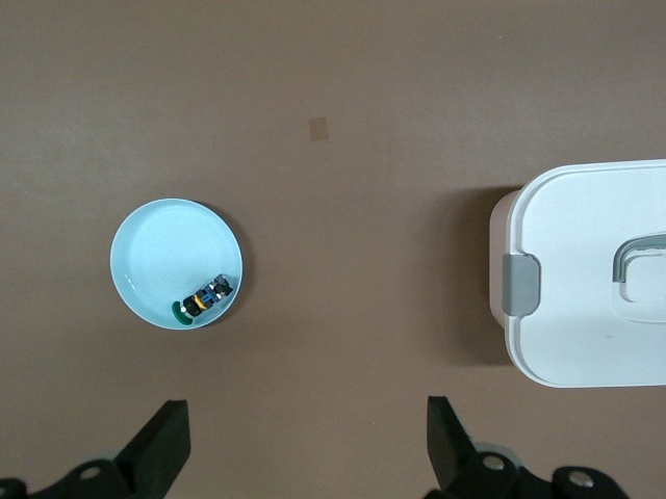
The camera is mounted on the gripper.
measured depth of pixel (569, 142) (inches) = 21
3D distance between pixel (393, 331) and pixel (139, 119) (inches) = 18
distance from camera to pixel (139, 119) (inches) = 22
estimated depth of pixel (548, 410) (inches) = 23
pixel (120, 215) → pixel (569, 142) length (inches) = 25
